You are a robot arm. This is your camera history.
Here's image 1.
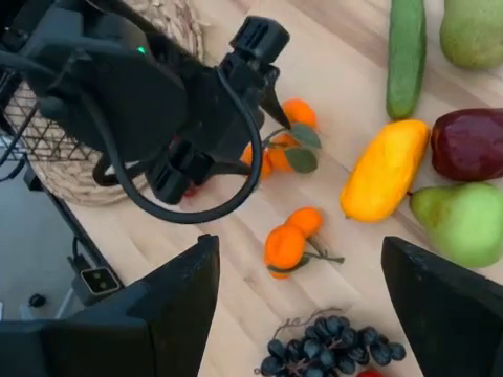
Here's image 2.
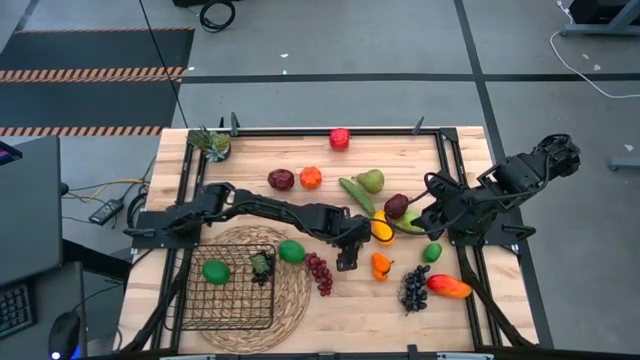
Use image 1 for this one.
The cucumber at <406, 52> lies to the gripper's right.
